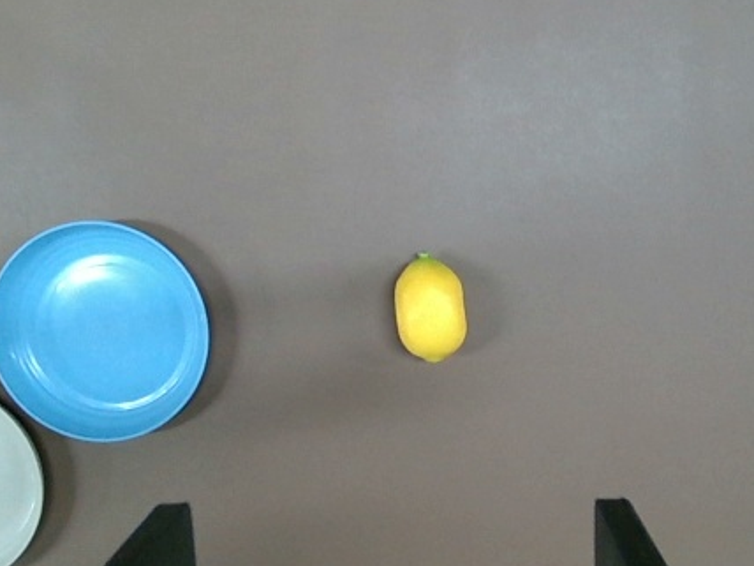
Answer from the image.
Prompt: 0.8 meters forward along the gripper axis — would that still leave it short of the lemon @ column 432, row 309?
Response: No

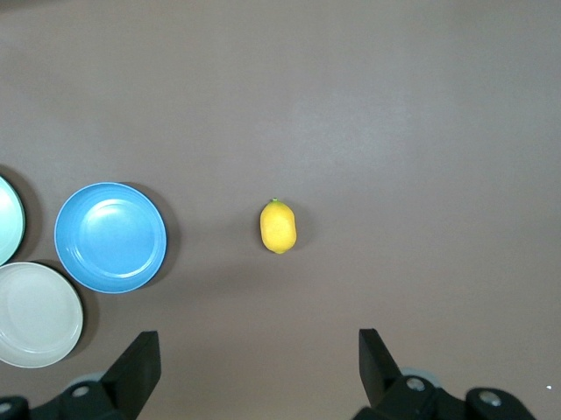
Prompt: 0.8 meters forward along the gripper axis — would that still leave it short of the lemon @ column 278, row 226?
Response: No

